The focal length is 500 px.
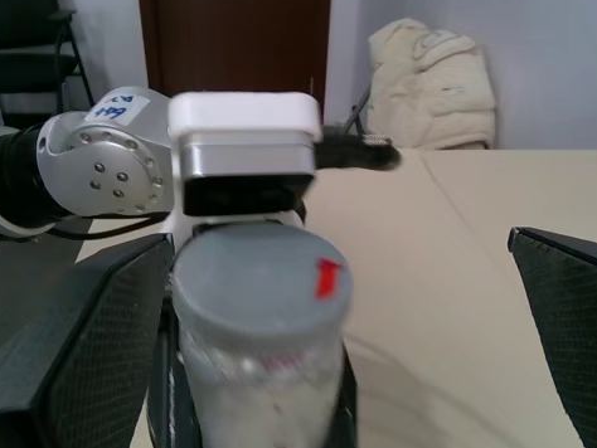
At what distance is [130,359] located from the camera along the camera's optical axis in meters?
0.079

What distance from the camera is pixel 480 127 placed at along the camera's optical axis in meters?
1.151

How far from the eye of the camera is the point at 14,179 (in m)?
0.263

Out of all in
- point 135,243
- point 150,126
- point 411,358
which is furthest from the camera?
point 411,358

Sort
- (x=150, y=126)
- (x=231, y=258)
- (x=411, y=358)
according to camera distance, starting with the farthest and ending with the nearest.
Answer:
(x=411, y=358)
(x=150, y=126)
(x=231, y=258)

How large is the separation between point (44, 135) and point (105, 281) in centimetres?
21.7

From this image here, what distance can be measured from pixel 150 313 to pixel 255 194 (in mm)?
65

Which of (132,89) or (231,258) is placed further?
(132,89)

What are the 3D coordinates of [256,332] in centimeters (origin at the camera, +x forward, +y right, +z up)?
(10.7, -0.9, -2.3)

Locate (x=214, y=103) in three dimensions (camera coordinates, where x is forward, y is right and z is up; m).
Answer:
(0.138, -0.023, 0.034)

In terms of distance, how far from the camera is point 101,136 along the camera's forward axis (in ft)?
0.778

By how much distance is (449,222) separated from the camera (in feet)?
1.826

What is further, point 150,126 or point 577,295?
point 150,126

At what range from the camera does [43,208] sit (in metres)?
0.271

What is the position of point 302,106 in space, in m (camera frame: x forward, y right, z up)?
(0.144, 0.001, 0.035)

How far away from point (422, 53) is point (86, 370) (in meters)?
1.319

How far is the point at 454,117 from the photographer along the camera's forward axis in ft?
3.677

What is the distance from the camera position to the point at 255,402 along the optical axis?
0.115 metres

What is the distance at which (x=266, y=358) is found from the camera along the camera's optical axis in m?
0.110

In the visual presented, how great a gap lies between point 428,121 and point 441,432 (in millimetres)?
905

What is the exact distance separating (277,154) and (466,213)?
480 millimetres

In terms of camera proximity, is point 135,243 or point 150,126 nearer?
point 135,243
